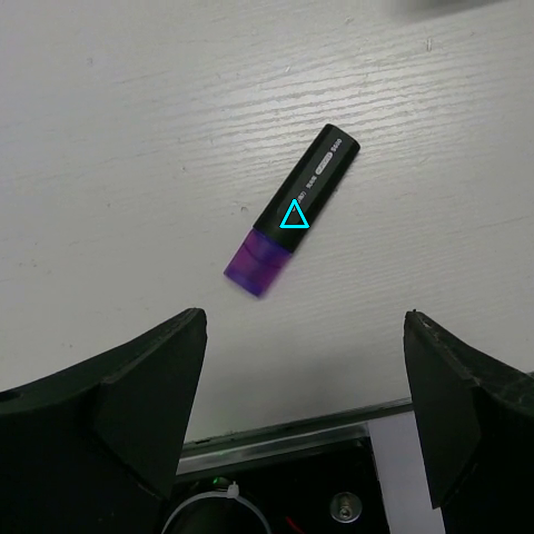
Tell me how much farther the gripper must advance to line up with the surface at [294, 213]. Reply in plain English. Around 98 millimetres forward.
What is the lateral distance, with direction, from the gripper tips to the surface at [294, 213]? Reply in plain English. Probably 9 millimetres left.
